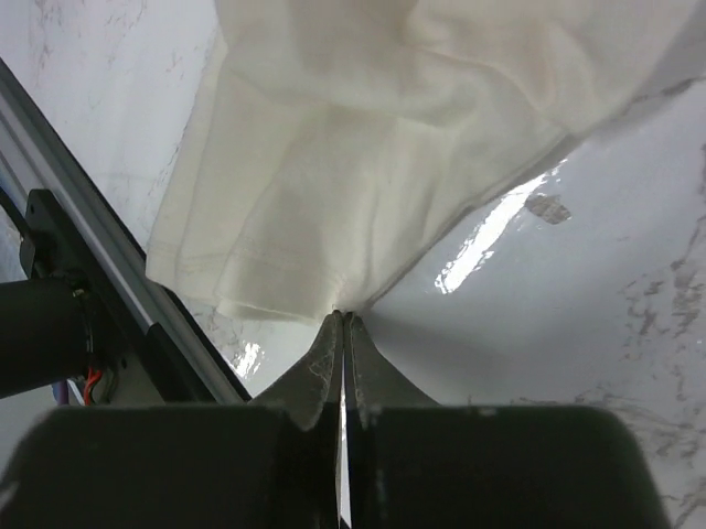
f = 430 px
**Question:** What's the depth of the spot at (x=330, y=310) in this frame (centimeters)?
**Answer:** 15.9

**Question:** which of the spot at (x=210, y=369) and the spot at (x=407, y=356) does the camera see from farther away
**Answer:** spot at (x=210, y=369)

**Question:** please estimate depth for the spot at (x=556, y=362)
(in centimeters)
**Answer:** 11.5

**Question:** Find the distance between the spot at (x=556, y=362) and the spot at (x=548, y=386). (in centimeters)
**Answer:** 0.7

**Question:** how far away is the spot at (x=548, y=386) from the camera in this shot
(in centimeters)
**Answer:** 11.7

**Question:** What's the depth to the spot at (x=631, y=420) (centimeters)?
**Answer:** 10.6

